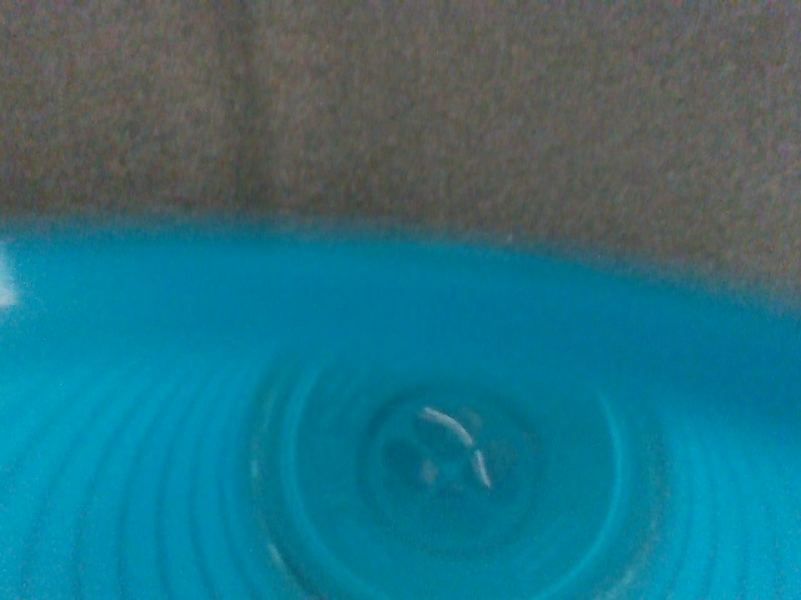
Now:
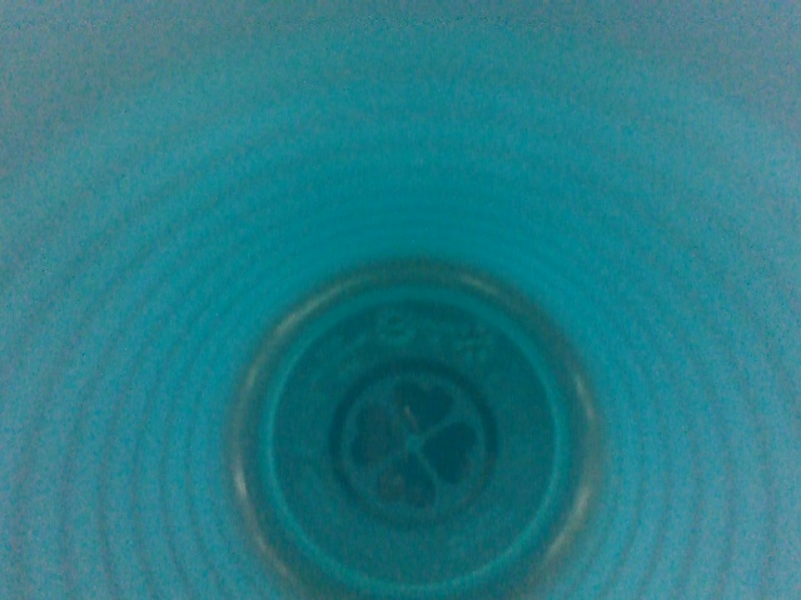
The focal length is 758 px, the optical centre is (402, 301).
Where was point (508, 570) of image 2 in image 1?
out of view
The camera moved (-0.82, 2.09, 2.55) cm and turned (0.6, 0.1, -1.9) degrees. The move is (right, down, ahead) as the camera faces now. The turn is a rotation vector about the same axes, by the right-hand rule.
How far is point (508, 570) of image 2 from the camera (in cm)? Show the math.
Match in image 1: out of view, so can't triangulate
Estimated depth: about 11.1 cm
